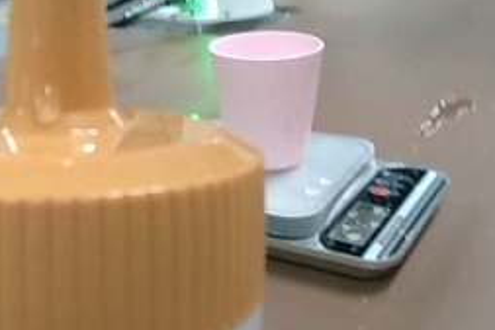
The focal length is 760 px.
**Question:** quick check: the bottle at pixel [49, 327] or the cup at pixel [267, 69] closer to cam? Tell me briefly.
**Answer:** Looks like the bottle.

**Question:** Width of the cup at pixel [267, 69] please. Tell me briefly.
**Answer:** 6.5 centimeters

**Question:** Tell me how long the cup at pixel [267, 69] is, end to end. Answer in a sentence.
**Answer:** That's around 9.7 centimeters.

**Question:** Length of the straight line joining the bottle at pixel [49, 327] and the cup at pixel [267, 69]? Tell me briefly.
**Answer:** Approximately 41.4 centimeters.

